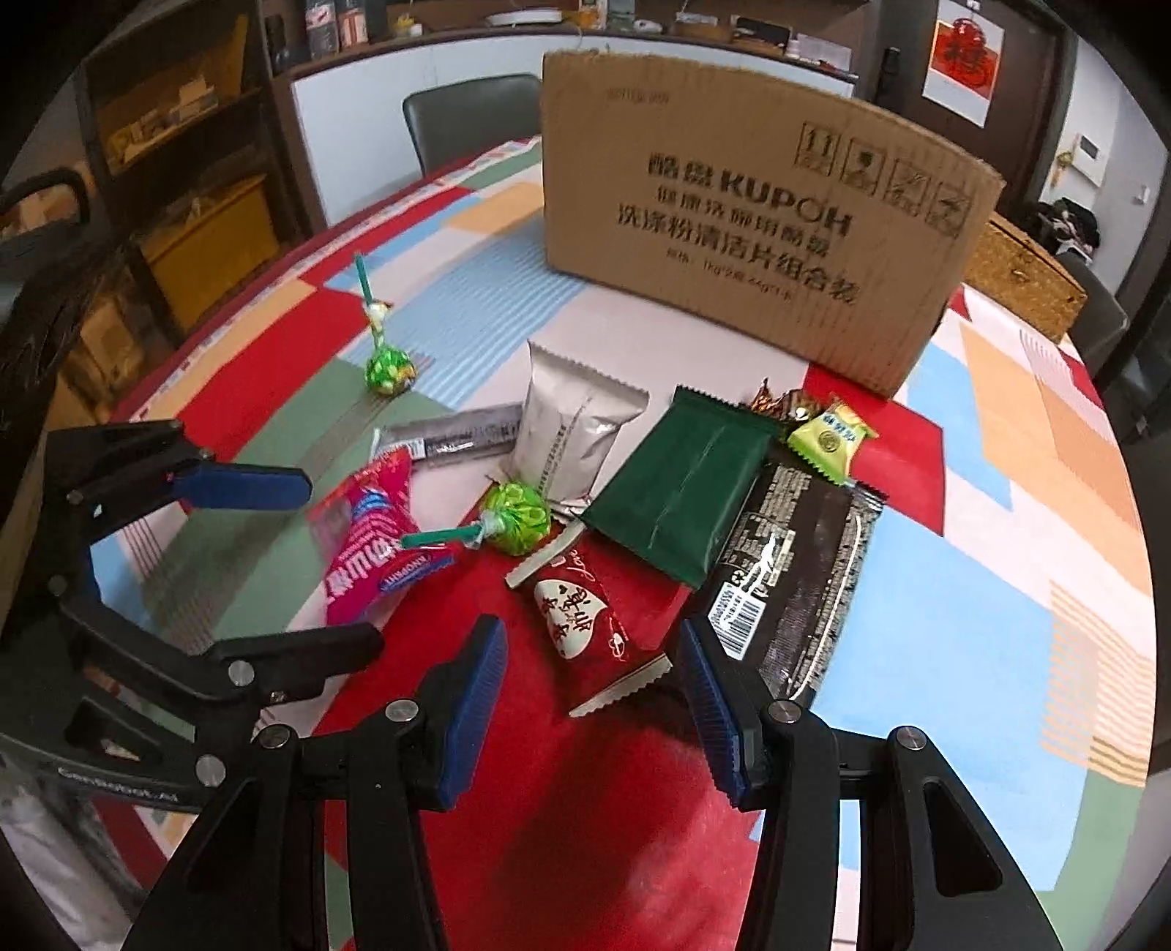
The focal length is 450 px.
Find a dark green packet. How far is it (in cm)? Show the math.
Pixel: (681, 483)
Edge pixels: (637, 446), (740, 510)
Apparent size = sqrt((740 - 637)**2 + (510 - 446)**2) = 121 px
True size ~ 4.9 cm
Distance = focal length * true size / apparent size = 450 * 4.9 / 121 = 18.2 cm
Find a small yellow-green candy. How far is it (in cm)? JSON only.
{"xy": [831, 440], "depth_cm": 17.4}
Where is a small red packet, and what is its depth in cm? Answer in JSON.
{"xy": [579, 622], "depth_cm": 13.5}
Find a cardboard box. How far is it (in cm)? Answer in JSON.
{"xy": [754, 220], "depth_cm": 17.5}
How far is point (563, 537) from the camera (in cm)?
16.2
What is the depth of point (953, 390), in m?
0.230
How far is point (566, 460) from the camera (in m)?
0.154
